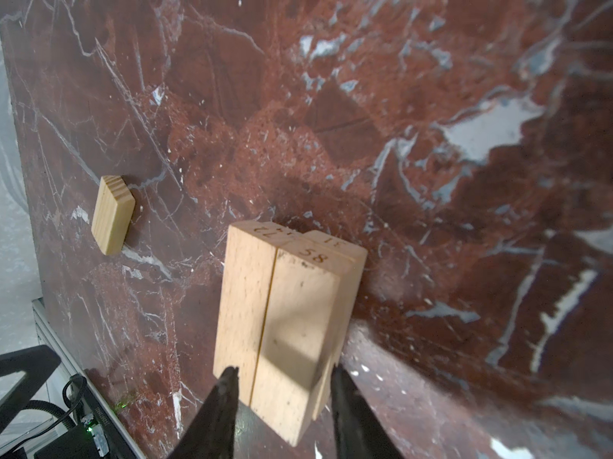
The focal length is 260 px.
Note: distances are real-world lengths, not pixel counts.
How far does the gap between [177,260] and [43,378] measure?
96 millimetres

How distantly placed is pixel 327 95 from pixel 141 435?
36.1 cm

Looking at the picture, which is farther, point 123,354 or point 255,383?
point 123,354

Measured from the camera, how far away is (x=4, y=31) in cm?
29.1

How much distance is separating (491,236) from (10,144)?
0.644m

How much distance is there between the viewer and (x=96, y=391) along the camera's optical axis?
32.6 cm

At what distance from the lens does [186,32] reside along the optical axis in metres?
0.136

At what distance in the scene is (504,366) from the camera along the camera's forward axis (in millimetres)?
90

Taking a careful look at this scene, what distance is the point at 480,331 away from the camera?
3.62 inches

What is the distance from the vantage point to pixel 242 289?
104mm

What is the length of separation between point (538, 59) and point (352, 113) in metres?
0.051

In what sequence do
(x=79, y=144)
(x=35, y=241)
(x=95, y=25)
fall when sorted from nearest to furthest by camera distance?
(x=95, y=25)
(x=79, y=144)
(x=35, y=241)

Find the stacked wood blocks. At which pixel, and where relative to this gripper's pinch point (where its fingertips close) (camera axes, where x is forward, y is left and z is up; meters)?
(282, 310), offset (0.002, -0.001, 0.023)

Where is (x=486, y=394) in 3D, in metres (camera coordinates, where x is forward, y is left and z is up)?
(0.094, -0.060, -0.053)

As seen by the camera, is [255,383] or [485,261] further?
[255,383]

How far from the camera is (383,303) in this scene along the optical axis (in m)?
0.107

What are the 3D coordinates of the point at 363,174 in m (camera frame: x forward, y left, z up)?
(0.102, -0.021, 0.020)

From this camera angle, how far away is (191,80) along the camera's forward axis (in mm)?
140
